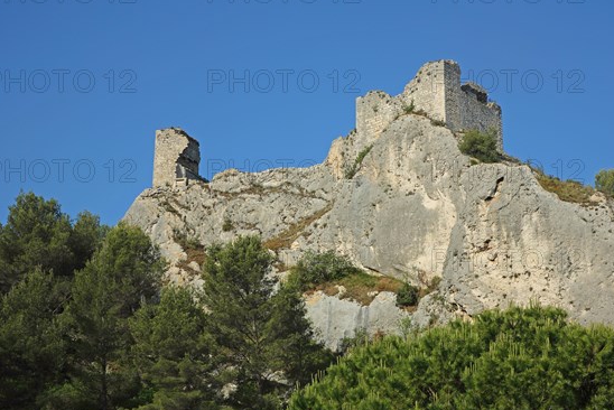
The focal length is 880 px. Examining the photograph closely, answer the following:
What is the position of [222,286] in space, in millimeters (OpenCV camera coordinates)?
(-3730, 3583, 38934)

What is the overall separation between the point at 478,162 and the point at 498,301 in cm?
743

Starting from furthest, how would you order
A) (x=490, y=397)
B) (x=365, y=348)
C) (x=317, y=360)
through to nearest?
1. (x=317, y=360)
2. (x=365, y=348)
3. (x=490, y=397)

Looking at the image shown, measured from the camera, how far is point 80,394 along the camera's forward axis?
37.7 meters

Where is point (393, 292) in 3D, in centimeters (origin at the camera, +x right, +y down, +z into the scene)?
(433, 438, 4391)

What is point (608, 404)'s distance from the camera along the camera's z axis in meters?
26.1

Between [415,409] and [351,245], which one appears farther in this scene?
[351,245]

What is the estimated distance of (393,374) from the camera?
2787cm

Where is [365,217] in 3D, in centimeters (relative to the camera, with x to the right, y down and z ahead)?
(316, 69, 4725)

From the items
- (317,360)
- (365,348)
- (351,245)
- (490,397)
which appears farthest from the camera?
(351,245)

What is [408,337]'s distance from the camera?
34.0 meters

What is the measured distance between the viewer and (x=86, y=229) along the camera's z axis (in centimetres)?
5031

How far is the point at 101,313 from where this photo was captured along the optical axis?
40.7 metres

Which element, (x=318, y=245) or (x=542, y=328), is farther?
(x=318, y=245)

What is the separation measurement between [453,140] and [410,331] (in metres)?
10.5

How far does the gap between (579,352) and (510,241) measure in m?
14.6

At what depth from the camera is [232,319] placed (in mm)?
38058

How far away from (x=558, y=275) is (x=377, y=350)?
507 inches

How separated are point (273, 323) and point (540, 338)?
13.2 metres

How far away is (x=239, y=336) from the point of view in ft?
124

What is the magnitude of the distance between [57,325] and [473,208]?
19999mm

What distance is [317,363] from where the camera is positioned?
38336mm

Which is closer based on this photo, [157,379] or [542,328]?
[542,328]
